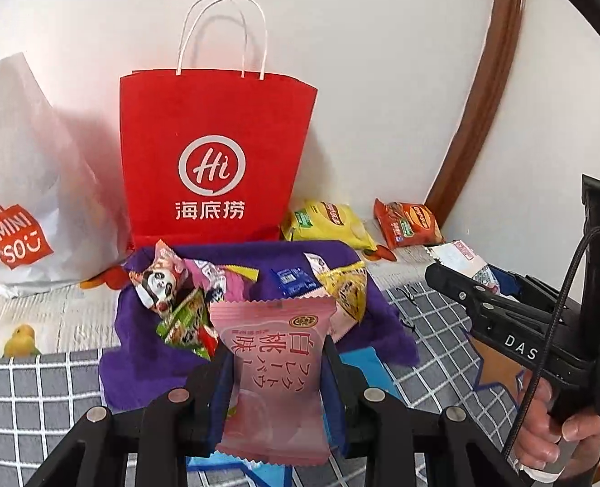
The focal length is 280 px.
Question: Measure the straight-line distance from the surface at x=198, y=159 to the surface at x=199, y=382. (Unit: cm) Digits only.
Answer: 29.1

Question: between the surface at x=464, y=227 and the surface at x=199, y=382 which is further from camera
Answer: surface at x=464, y=227

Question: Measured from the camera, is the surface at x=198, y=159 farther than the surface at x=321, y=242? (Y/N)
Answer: N

